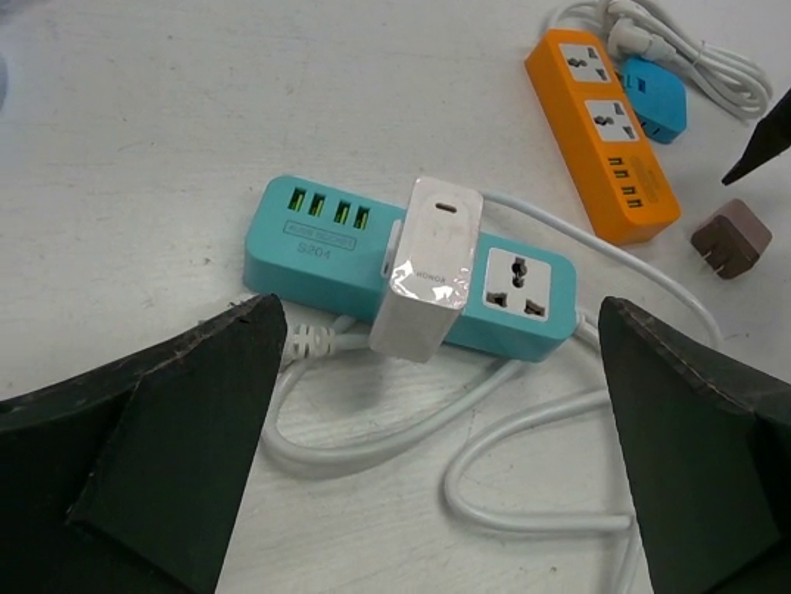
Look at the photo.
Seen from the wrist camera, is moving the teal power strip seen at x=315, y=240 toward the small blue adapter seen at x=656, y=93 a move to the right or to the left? right
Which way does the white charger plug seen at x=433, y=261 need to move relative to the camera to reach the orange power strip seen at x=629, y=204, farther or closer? farther
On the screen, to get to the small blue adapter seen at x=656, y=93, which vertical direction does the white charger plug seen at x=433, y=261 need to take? up
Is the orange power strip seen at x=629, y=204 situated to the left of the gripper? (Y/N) N
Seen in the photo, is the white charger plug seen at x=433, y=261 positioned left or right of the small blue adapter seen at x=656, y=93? left
